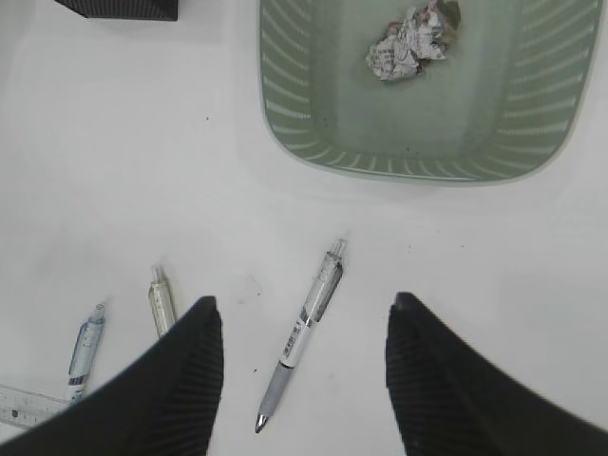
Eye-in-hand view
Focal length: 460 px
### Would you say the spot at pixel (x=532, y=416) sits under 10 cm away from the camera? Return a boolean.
true

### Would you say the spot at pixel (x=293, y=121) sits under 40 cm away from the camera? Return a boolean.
true

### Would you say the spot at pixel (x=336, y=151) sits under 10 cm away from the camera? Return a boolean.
false

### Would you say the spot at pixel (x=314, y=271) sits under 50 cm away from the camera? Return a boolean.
true

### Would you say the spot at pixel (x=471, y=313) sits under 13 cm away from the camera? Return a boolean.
false

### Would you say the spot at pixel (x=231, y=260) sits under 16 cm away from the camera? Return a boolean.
false

